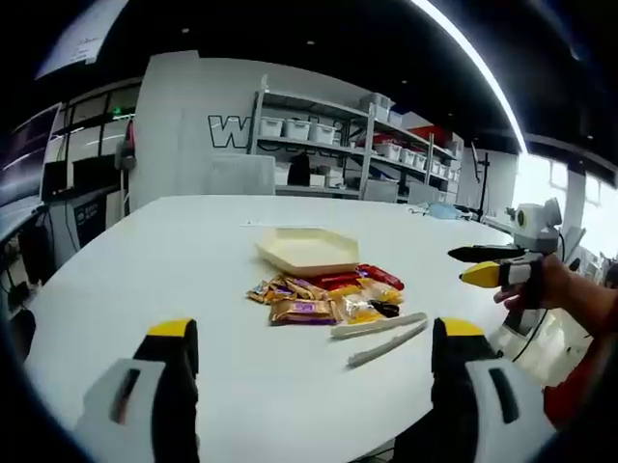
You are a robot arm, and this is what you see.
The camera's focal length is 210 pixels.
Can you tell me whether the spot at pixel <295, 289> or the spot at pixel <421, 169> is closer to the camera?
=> The spot at pixel <295, 289>.
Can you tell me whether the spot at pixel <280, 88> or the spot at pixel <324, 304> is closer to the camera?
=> The spot at pixel <324, 304>.
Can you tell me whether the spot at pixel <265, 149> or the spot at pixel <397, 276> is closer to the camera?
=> The spot at pixel <397, 276>.
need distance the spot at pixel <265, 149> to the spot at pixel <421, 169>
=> 2.60 metres.
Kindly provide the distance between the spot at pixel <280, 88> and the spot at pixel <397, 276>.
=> 2.94 metres.
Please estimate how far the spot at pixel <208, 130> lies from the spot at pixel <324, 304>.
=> 2.72 metres.
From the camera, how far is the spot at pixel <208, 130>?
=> 2.13 metres.
